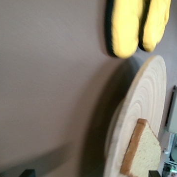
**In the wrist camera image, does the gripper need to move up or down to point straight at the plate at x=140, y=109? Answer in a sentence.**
Per the wrist feed, pointing the jaws at the plate at x=140, y=109 needs a move up.

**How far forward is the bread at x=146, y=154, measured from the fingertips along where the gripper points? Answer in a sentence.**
The fingertips would draw even with the bread at x=146, y=154 after a forward move of 0.172 m.

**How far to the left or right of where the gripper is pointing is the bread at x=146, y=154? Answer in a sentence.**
Taken left-right from the claw, the bread at x=146, y=154 is located 0.085 m right.

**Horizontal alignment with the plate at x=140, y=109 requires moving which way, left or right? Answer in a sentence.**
Relative to my fingers, the plate at x=140, y=109 is on my right.

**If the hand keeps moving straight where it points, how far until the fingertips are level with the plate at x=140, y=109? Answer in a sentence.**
The approach-axis offset between the TCP and the plate at x=140, y=109 is 0.145 m.

